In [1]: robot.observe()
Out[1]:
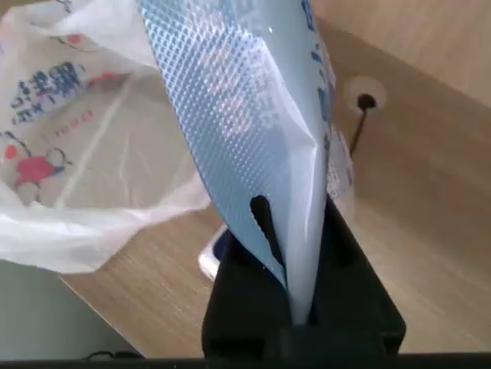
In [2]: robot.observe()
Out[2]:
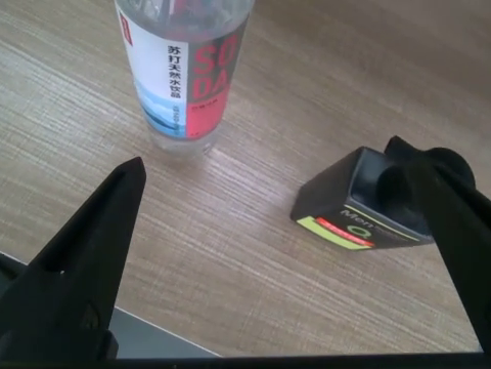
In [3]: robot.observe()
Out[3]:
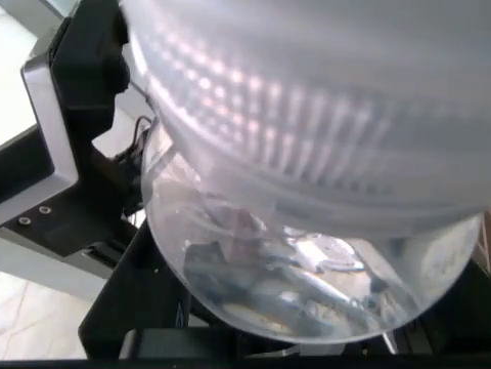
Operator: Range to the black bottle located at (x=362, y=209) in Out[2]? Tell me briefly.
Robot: The black bottle located at (x=362, y=209) in Out[2] sits about 19.0 cm away.
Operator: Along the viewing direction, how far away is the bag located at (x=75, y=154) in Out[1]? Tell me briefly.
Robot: It's roughly 41.4 cm from the lens.
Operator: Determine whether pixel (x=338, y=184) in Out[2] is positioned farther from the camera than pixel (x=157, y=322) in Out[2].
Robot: No.
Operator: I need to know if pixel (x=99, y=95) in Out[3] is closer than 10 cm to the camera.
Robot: No.
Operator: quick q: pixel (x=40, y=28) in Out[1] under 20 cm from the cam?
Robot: No.
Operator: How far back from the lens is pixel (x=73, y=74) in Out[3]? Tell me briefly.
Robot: Pixel (x=73, y=74) in Out[3] sits about 15.9 cm away.
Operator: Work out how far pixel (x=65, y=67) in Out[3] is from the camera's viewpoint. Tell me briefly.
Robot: Looks like 15.6 cm.
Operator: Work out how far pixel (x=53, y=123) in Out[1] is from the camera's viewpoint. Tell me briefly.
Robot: 42.8 cm.
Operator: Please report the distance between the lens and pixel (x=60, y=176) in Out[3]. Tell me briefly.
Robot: 20.8 cm from the camera.
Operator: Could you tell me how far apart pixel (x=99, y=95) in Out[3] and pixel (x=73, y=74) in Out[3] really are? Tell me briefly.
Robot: Roughly 1.5 cm in a straight line.
